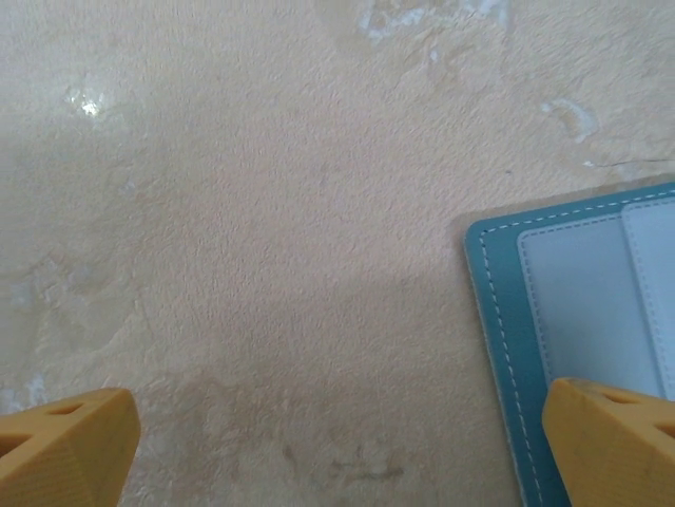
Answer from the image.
**What distance separates the spot at pixel (474, 310) from the camera (centimeters)? A rough figure will do.**
approx. 11 cm

**What distance separates the spot at pixel (385, 315) from the camera (centimeters)? A rough figure will do.**
approx. 11 cm

**What distance separates the spot at pixel (206, 87) from the camera (centimeters)? A rough figure will do.**
approx. 12 cm

**What distance separates the spot at pixel (658, 267) from the camera (centimeters)? A rough figure will do.**
approx. 10 cm

**What distance separates the spot at pixel (539, 410) from the camera (centimeters)? A rough figure will do.**
approx. 10 cm

**What distance separates the spot at pixel (586, 37) from the camera (centimeters)? A rough figure will do.**
approx. 11 cm

**Checking: how far is the spot at pixel (95, 402) from my camera right now (centimeters)? A rough figure will do.**
approx. 8 cm

